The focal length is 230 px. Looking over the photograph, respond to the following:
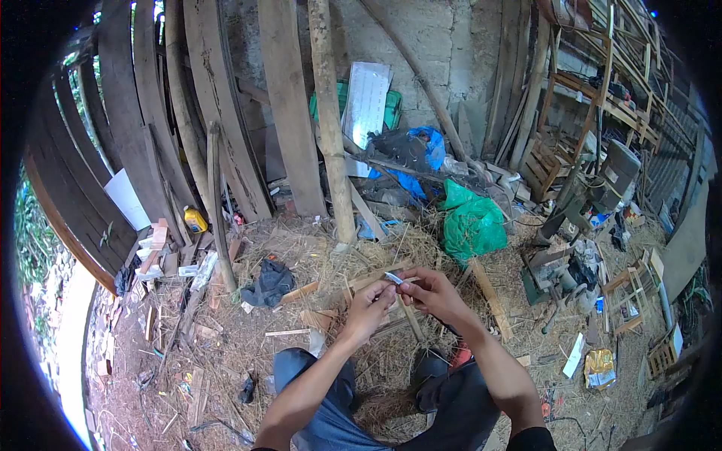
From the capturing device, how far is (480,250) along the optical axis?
0.943m

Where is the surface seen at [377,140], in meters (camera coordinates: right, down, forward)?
(0.039, -0.456, 1.096)

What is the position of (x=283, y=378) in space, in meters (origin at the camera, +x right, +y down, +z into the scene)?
(-0.162, 0.272, 0.347)

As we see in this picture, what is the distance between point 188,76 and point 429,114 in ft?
5.230

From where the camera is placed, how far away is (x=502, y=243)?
0.915m

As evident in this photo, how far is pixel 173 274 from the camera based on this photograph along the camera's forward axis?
37.50 inches

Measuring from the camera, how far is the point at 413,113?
53.62 inches

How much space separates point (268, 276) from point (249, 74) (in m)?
1.106

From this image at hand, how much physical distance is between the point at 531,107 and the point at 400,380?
1.693m

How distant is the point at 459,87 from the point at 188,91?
1707mm

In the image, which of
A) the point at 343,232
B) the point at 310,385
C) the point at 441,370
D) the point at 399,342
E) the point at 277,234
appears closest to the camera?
the point at 310,385

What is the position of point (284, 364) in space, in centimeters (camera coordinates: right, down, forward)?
(-16.3, 25.4, 36.9)

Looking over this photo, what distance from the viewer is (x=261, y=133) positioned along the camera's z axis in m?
1.217

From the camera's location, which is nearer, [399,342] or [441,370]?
[441,370]

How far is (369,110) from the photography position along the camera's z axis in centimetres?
116.1

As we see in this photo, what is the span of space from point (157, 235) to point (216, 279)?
0.577m

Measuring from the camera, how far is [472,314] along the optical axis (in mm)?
318

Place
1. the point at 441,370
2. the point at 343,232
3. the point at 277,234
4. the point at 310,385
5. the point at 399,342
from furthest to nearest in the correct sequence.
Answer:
the point at 277,234, the point at 343,232, the point at 399,342, the point at 441,370, the point at 310,385

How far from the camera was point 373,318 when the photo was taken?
33.8 cm

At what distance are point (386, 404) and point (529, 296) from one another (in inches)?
29.30

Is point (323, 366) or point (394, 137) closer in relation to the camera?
point (323, 366)

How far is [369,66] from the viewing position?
41.46 inches

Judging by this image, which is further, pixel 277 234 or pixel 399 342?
pixel 277 234
